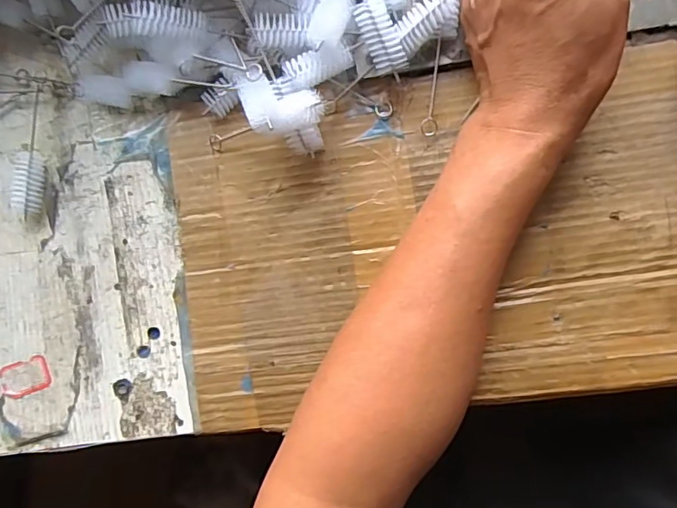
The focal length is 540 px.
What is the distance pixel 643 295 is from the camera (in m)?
0.33

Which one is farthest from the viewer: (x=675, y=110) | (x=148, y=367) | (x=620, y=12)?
(x=148, y=367)

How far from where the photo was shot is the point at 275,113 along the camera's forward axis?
0.970 ft

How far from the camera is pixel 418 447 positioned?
28.7 cm

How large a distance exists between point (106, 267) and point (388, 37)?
0.24m

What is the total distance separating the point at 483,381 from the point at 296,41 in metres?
0.24

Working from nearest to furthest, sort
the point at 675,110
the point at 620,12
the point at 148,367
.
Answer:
the point at 620,12
the point at 675,110
the point at 148,367

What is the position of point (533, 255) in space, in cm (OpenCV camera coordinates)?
(12.2, 0.1, 33.6)

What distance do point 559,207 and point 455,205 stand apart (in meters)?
0.08

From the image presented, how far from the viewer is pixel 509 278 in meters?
0.34

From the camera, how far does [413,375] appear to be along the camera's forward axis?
0.28 meters

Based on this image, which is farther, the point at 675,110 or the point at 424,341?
the point at 675,110

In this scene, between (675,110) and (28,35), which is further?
(28,35)

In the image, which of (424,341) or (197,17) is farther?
(197,17)

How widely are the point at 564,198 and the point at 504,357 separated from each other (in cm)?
10.5

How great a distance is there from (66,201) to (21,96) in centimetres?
8.4

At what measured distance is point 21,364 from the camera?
0.38m

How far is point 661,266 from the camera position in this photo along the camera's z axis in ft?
1.07

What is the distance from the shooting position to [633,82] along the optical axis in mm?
331

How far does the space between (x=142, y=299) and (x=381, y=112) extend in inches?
8.11

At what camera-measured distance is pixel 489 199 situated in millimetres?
287

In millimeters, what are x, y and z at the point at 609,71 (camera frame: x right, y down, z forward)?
(139, -94, 276)

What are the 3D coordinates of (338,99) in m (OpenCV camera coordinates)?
(0.000, -0.101, 0.354)
